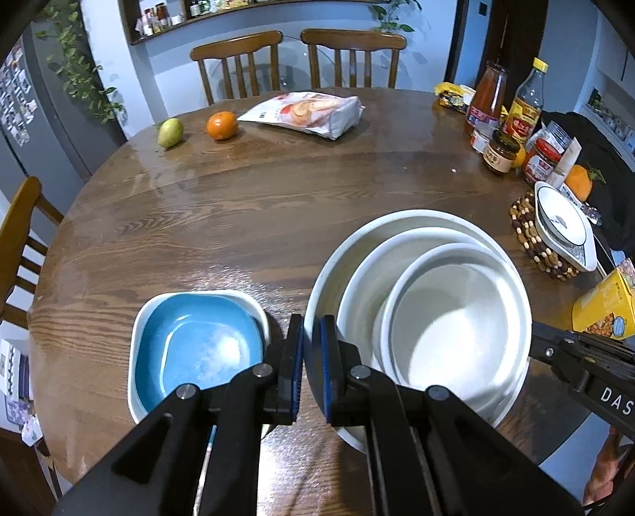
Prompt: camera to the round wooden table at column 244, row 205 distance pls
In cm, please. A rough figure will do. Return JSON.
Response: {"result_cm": 32}

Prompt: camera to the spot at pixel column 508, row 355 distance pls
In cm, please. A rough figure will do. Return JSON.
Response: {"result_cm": 10}

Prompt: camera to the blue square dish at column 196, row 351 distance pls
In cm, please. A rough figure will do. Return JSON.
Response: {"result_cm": 21}

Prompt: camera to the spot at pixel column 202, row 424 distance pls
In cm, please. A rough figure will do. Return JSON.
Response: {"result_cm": 6}

